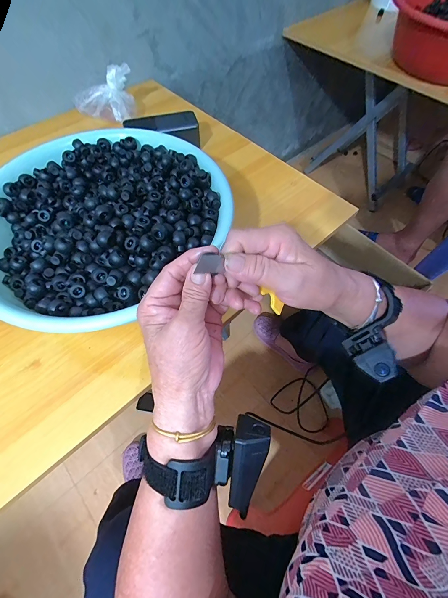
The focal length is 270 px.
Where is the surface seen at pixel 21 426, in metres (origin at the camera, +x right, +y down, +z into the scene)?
(-0.209, 0.132, 0.279)

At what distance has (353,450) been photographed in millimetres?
320

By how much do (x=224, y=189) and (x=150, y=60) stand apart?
1.557 ft

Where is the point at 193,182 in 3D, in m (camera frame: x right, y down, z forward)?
(-0.036, -0.139, 0.322)

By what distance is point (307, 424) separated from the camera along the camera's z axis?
699 mm

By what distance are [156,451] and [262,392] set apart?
59.4cm

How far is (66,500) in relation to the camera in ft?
2.037

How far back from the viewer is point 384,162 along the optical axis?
97.0 centimetres

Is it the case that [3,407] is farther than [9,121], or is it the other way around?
[9,121]

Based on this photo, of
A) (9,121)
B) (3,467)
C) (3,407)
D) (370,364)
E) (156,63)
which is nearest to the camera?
(370,364)

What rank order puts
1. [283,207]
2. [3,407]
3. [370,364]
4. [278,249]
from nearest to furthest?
[278,249] < [370,364] < [3,407] < [283,207]

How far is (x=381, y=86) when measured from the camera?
599mm

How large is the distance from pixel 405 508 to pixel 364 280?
165 mm

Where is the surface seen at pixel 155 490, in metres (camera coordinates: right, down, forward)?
(-0.049, 0.138, 0.194)

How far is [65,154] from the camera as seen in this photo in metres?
0.340

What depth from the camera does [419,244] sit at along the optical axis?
890 mm

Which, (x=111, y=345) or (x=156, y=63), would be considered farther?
(x=156, y=63)

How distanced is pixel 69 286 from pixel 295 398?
2.101 feet

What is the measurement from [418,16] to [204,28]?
1.280 feet

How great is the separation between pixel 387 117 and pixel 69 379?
97.4 cm

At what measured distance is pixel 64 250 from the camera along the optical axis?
279 mm

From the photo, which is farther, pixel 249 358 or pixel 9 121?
pixel 249 358

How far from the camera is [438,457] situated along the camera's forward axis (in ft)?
0.623
